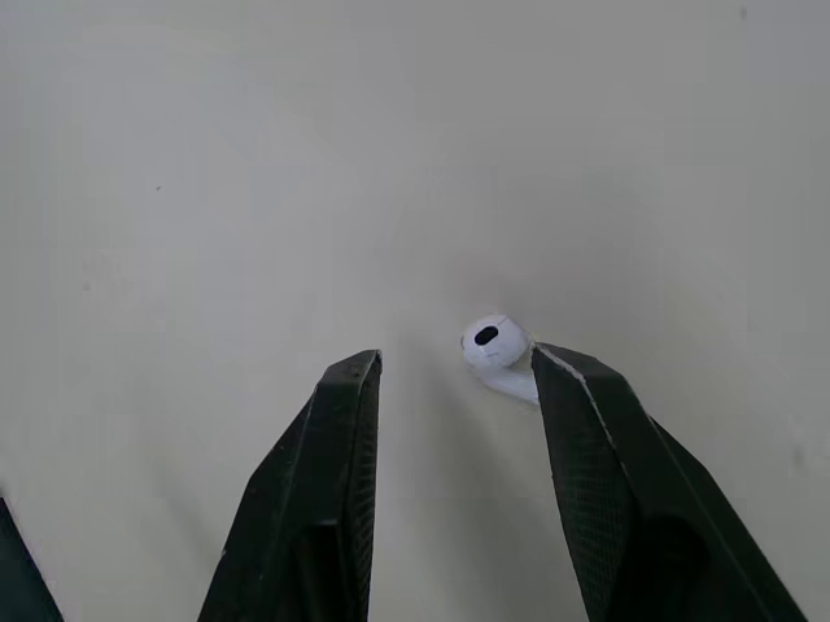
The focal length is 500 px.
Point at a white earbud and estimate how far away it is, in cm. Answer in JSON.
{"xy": [494, 342], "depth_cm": 11.7}
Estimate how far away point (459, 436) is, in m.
0.119
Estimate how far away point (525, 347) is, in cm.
11.8
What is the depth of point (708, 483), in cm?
6.1
